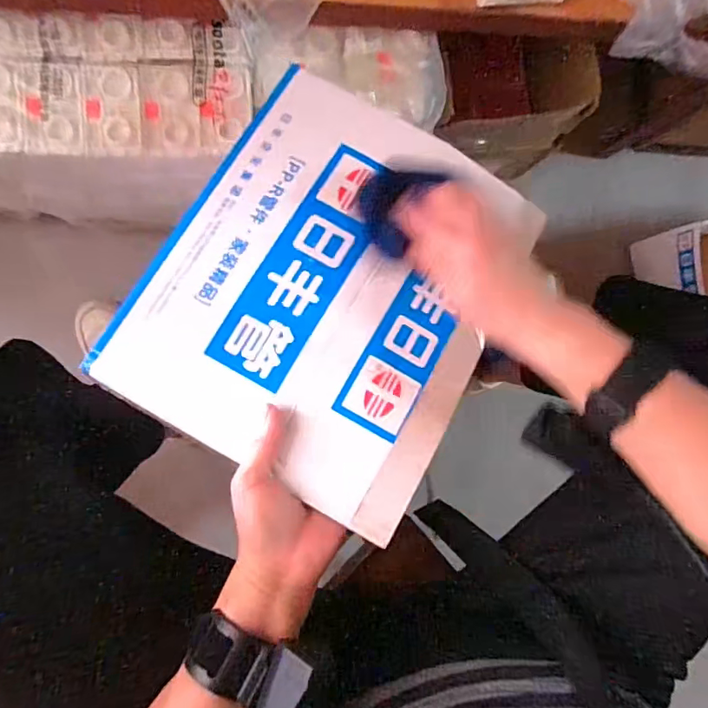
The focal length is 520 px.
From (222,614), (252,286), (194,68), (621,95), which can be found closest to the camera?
(222,614)

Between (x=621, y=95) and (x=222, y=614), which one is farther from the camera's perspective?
(x=621, y=95)

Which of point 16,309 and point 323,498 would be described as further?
point 16,309

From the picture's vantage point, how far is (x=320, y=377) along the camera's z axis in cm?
36.0

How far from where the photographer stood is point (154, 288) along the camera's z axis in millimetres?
378

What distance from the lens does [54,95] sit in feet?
1.518

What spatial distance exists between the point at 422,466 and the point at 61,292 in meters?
0.570

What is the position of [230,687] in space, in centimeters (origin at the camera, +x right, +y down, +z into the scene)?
(-7.1, 19.2, 29.7)

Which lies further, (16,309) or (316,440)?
(16,309)

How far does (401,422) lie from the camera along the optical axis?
1.163 feet

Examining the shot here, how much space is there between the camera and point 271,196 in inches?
15.60

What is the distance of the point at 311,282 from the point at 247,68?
0.254 meters

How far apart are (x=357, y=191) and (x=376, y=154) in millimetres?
36

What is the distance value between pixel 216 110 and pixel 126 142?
3.47 inches

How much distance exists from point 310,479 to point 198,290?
0.518 feet

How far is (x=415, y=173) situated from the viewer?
0.403 meters

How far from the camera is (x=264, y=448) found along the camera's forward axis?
0.336 m

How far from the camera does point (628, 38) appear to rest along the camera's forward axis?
505 millimetres

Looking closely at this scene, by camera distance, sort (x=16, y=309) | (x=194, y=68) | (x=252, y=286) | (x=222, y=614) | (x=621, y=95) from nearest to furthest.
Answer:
(x=222, y=614) → (x=252, y=286) → (x=194, y=68) → (x=16, y=309) → (x=621, y=95)

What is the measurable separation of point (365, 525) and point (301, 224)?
222 mm

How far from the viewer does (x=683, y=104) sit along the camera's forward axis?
770 millimetres

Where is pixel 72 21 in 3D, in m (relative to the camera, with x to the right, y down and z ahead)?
(-0.252, -0.298, 0.464)

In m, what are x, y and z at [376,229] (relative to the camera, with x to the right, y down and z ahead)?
(0.017, -0.094, 0.391)
